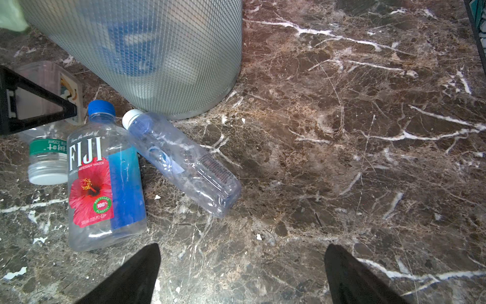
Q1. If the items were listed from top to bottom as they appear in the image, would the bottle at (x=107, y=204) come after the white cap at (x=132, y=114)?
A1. yes

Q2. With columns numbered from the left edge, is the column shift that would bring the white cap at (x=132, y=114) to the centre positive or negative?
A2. positive

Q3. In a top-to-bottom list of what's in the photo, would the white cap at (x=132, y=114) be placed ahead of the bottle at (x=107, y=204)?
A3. yes

